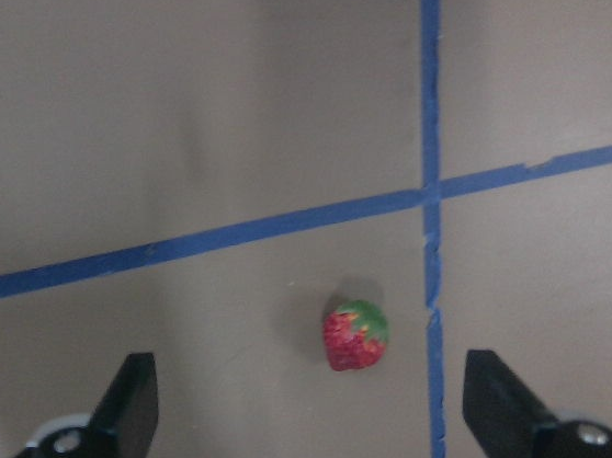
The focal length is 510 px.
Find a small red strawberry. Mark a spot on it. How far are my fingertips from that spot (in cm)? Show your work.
Where the fingertips would meet: at (308, 362), depth ≈ 15.9 cm
Small red strawberry: at (357, 333), depth ≈ 23.8 cm
Forward = object depth - fingertip depth = 23.8 - 15.9 = 7.9 cm
Right of the fingertips ≈ 2.8 cm
Down from the fingertips ≈ 0.6 cm
Straight-line distance = √(forward² + right² + down²) = √(7.9² + 2.8² + 0.6²) = 8.4 cm
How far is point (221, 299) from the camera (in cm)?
24.4
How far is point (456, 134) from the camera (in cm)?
25.2
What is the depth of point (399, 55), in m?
0.234
